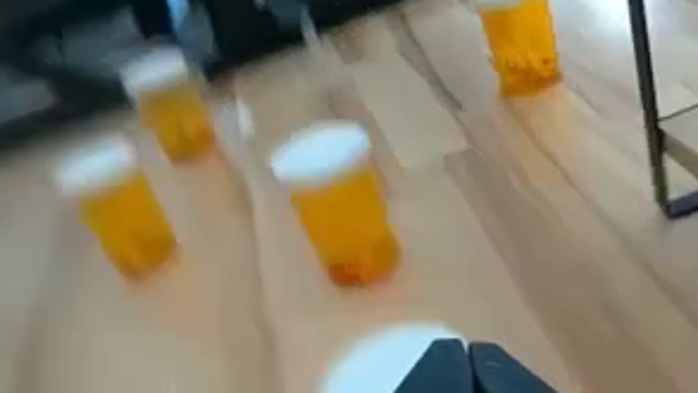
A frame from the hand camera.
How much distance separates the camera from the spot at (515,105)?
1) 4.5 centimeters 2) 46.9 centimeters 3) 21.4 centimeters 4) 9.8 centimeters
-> 2) 46.9 centimeters
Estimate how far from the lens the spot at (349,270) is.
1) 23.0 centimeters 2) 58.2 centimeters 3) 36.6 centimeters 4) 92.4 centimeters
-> 3) 36.6 centimeters
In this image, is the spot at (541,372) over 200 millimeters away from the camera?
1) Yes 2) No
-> 1) Yes
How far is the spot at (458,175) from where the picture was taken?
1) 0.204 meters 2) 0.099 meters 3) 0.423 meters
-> 3) 0.423 meters
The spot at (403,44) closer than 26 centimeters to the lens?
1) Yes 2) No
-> 2) No
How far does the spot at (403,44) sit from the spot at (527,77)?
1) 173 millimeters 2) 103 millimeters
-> 1) 173 millimeters
